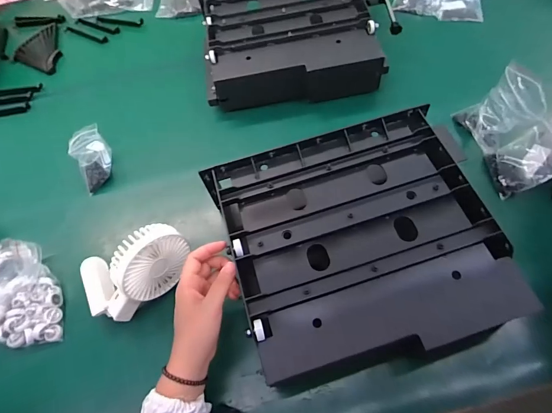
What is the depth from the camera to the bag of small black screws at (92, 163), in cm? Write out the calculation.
Opposite edges: (77, 130), (105, 182)
Real size across the view ≈ 10.8 cm
Size in pixels = √((105 - 77)² + (182 - 130)²) = 59 px
Focal length ≈ 340 px
Depth = focal length × real size / size in pixels = 340 × 10.8 / 59 = 62.2 cm
